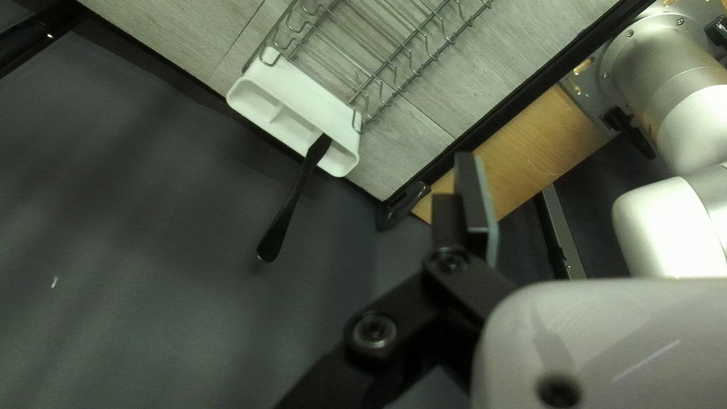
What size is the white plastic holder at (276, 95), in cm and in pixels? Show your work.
Real size ~ 15.1 cm
Edge pixels: (245, 72), (358, 157)
Size in the image = sqrt((358 - 245)**2 + (157 - 72)**2) = 141 px
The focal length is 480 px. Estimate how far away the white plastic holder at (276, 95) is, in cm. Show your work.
Distance from the camera = focal length * real size / size in the image = 480 * 15.1 / 141 = 51.4 cm
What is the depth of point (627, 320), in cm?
7.4
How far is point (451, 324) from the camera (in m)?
0.10
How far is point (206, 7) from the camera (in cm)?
54.8
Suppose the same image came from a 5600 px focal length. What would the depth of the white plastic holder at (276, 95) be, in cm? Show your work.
Distance from the camera = focal length * real size / size in the image = 5600 * 15.1 / 141 = 599.7 cm
